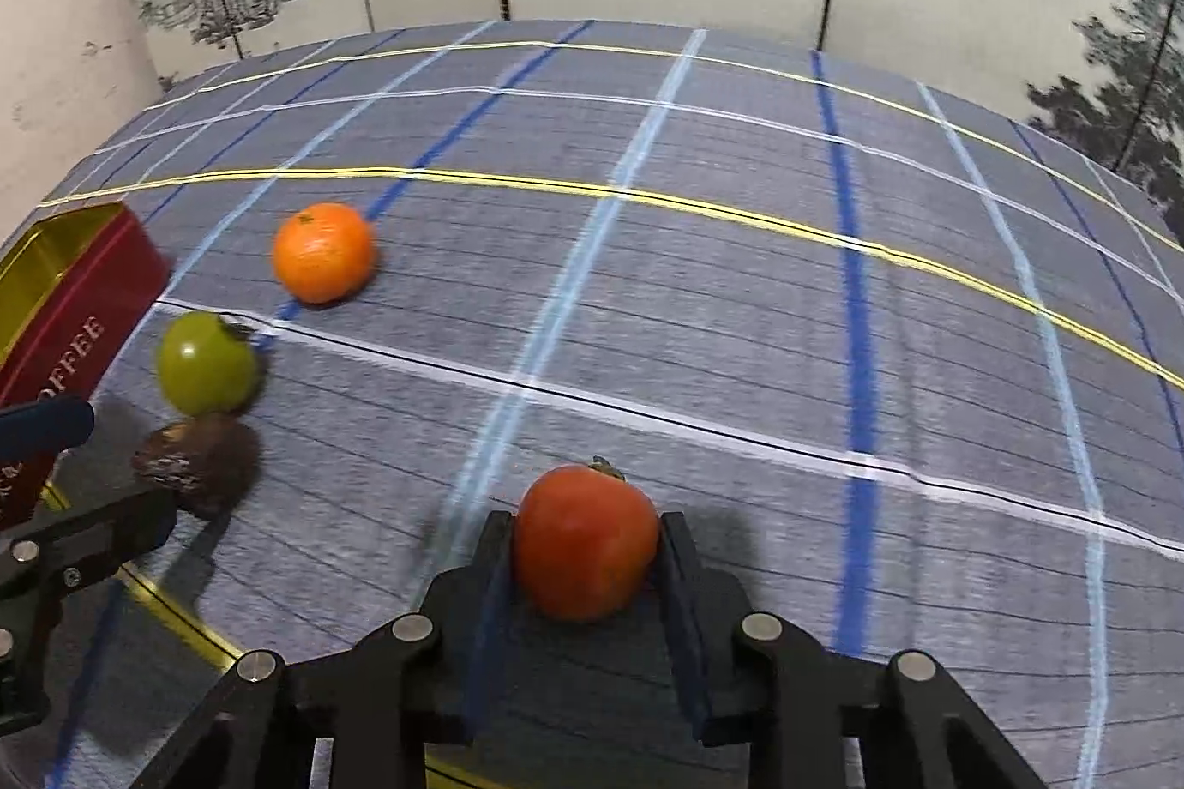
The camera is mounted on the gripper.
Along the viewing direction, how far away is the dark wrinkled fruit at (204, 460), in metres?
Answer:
Depth: 0.121 m.
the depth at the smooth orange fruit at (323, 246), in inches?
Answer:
6.5 in or so.
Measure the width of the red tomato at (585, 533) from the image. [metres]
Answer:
Maybe 0.031 m.
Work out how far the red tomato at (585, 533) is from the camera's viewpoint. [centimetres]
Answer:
Close to 9.9 cm.
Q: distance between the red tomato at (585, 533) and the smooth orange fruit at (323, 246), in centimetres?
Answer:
Best guess: 13.8 cm.
